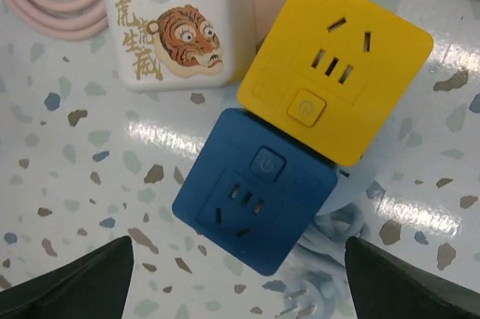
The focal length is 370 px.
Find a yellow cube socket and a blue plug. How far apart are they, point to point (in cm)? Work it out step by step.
Yellow cube socket: pixel (339, 59), depth: about 14.4 cm
Blue plug: pixel (256, 187), depth: about 16.3 cm
Offset across the image: about 5.9 cm
Depth offset = 16.3 - 14.4 = 1.9 cm
Straight-line distance = sqrt(offset across the image^2 + depth offset^2) = sqrt(5.9^2 + 1.9^2) = 6.2 cm
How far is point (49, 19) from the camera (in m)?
0.250
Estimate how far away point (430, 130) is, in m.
0.226
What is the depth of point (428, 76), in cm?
21.6
